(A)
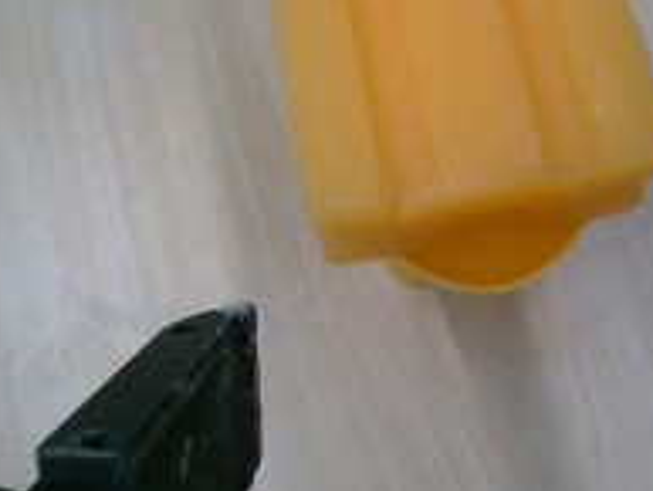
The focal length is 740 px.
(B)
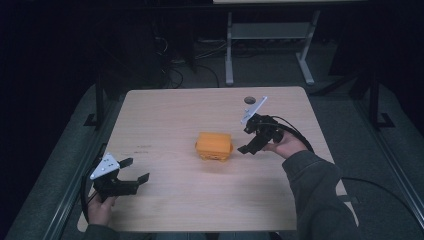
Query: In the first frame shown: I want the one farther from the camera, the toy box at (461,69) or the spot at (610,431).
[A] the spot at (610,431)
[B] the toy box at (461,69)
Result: A
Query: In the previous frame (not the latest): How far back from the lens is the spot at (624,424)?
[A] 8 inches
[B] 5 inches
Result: A
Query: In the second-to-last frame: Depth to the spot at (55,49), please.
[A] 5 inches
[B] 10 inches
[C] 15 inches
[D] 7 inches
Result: B
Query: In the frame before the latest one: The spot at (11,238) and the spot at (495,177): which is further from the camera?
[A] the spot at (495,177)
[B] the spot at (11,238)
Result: B
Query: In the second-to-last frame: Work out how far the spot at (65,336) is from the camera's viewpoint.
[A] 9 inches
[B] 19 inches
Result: A
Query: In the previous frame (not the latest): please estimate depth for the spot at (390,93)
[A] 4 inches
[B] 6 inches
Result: B
